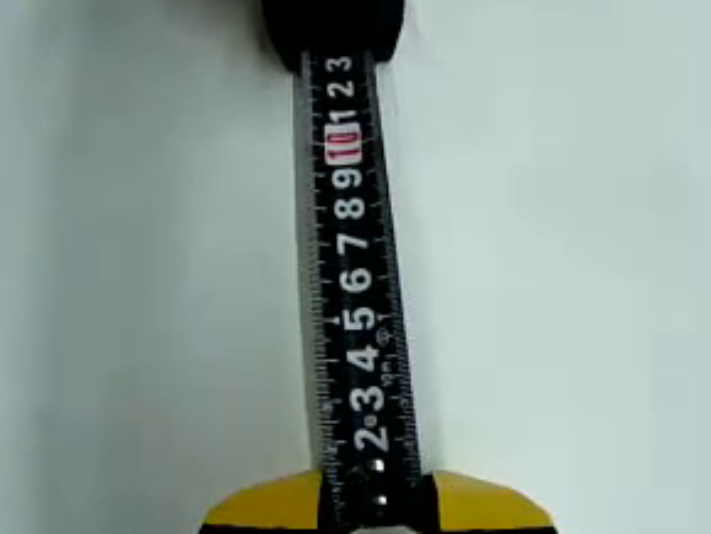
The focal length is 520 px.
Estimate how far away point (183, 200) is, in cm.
15.2
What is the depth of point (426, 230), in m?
0.15
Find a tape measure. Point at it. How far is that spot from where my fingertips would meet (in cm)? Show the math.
Where the fingertips would meet: pixel (399, 470), depth ≈ 12.5 cm
Tape measure: pixel (357, 343), depth ≈ 12.7 cm
Forward = object depth − fingertip depth = 12.7 − 12.5 = 0.2 cm
Right of the fingertips ≈ -1.0 cm
Down from the fingertips ≈ -3.4 cm
Distance = √(forward² + right² + down²) = √(0.2² + (-1.0)² + (-3.4)²) = 3.5 cm
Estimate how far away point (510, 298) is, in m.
0.14
